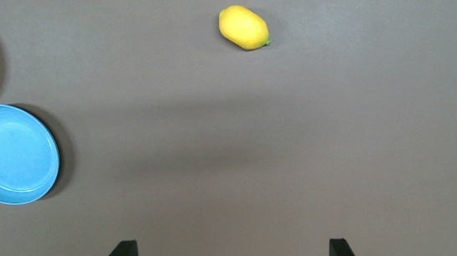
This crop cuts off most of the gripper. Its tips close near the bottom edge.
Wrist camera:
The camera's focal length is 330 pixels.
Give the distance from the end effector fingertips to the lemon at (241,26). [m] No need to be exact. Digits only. 0.42
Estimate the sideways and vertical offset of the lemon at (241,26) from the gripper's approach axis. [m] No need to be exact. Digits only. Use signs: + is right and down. (-0.01, -0.18)
